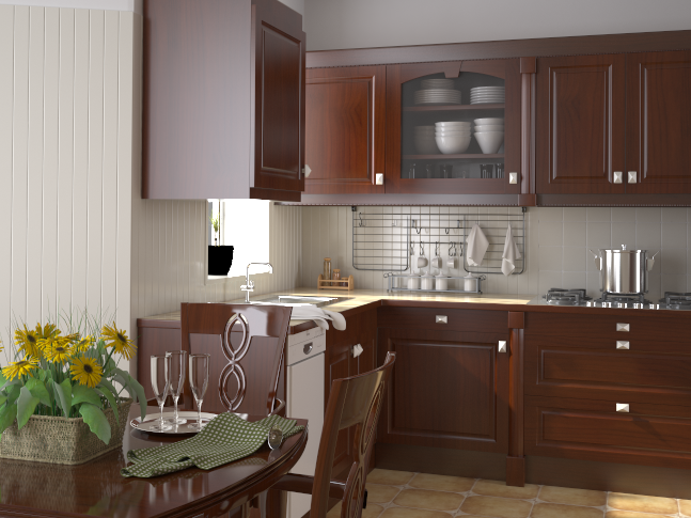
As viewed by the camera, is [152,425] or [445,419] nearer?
[152,425]

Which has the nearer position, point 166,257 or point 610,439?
point 166,257

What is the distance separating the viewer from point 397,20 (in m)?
5.02

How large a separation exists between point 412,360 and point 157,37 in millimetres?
1939

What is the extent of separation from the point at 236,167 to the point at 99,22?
2.38ft

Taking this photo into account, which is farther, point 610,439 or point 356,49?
point 356,49

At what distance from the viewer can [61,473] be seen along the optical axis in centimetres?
158

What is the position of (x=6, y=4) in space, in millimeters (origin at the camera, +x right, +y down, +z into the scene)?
(-1209, -907, 3273)

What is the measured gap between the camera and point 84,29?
334 cm

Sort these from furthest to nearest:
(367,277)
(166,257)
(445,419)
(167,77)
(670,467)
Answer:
(367,277) → (445,419) → (670,467) → (166,257) → (167,77)

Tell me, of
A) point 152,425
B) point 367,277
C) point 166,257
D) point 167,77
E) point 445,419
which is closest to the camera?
point 152,425

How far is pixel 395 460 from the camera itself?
179 inches

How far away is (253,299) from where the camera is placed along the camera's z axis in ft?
14.1

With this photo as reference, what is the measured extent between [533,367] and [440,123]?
3.99 ft

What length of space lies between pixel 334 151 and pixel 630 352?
166 centimetres

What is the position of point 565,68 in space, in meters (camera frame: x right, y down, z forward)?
(1.01, -0.87, 4.34)

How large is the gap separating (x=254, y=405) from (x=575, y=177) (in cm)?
190

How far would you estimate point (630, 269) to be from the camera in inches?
172

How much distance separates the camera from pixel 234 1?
334 cm

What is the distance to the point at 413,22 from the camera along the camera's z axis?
5.00 meters

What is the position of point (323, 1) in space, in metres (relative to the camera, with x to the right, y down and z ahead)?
(-0.12, -1.42, 5.14)

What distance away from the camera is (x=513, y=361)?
4314 millimetres

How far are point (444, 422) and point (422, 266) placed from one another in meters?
0.90
